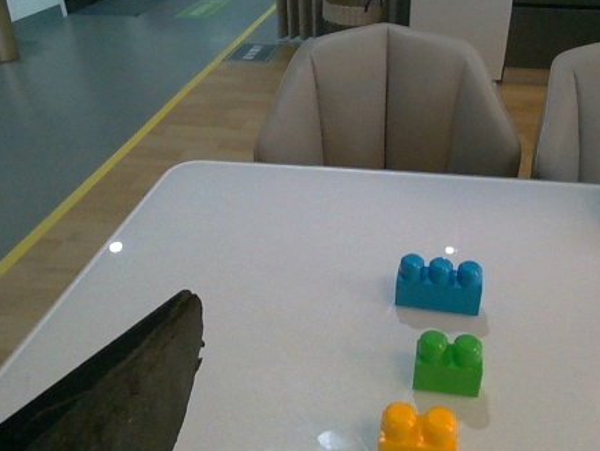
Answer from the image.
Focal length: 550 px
the yellow block seen at [416, 440] observed depth ... 43 centimeters.
Cam view up-or-down from the gripper axis for the yellow block seen at [416, 440] ... Down.
